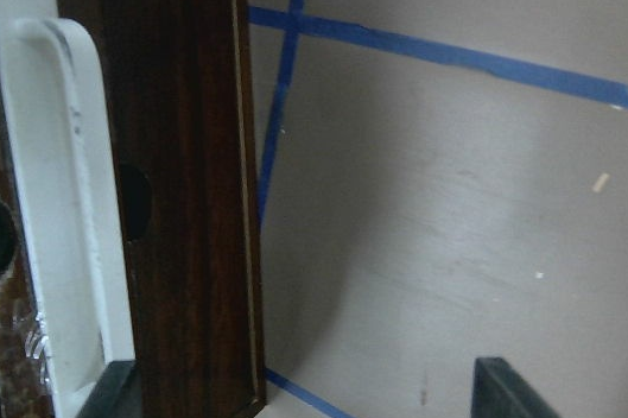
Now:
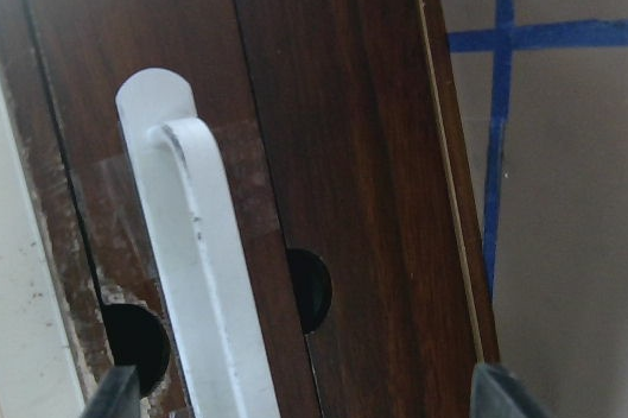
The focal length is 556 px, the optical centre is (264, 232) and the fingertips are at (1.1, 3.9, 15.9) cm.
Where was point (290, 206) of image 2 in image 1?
[127, 124]
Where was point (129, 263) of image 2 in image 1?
out of view
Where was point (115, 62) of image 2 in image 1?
out of view
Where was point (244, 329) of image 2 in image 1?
[108, 222]
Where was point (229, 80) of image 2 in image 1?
out of view
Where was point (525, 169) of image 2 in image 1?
[297, 127]
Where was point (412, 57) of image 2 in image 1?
[224, 17]
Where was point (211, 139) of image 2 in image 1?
[92, 43]
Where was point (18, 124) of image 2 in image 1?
out of view
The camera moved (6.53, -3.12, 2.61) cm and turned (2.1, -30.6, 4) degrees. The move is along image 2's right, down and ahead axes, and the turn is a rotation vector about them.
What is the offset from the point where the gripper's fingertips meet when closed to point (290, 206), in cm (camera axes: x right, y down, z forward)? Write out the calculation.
In image 1: (127, 124)
Lens distortion: small
Corrected for the turn = (127, 124) rotated by (-2.1, 30.6, -4) degrees = (424, 144)
Parallax in x = 424 - 290 = 134 px
Pixels from centre = 424 - 264 = 160 px
Depth = (focal length · move right - pixels from centre · move ahead) / parallax = (556 · 6.53 - 160 · 2.61) / 134 = (3630.68 - 417.6) / 134 = 3213.08 / 134 = 24.0 cm
Right of the camera = (x - centre x) · depth / focal length = (290 - 264) · 24.0 / 556 = 1.1 cm
Down from the camera = (y - centre y) · depth / focal length = (206 - 232) · 24.0 / 556 = -1.1 cm
From the fingertips = (right, down, depth) - fingertips = (1.1, -1.1, 24.0) - (1.1, 3.9, 15.9) = (0.0, -5.0, 8.1) cm
Would the fingertips close on that exact spot? no
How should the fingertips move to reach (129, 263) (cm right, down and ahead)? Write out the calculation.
In image 1: out of view, so can't triangulate
Estimated depth ≈ 20.9 cm
Right of the camera = (x - centre x) · depth / focal length = (129 - 264) · 20.9 / 556 = -5.1 cm
Down from the camera = (y - centre y) · depth / focal length = (263 - 232) · 20.9 / 556 = 1.2 cm
From the fingertips = (right, down, depth) - fingertips = (-5.1, 1.2, 20.9) - (1.1, 3.9, 15.9) = (-6.2, -2.7, 5.0) cm
Would the fingertips close on that exact spot? no
